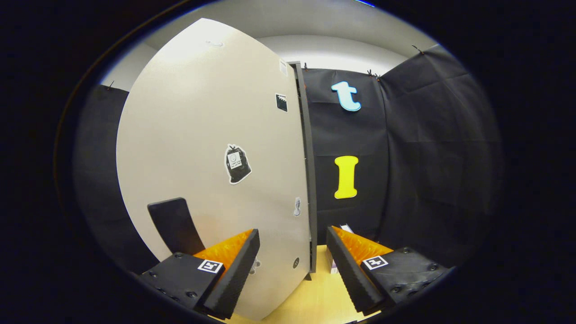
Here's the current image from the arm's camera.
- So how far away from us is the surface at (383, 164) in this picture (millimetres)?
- 838 millimetres
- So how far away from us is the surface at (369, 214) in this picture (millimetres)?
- 864 millimetres
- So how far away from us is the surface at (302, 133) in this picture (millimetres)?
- 352 millimetres
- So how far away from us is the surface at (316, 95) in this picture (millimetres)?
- 810 millimetres
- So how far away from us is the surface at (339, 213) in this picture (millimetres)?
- 860 millimetres
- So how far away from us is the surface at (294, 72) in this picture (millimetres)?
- 338 millimetres
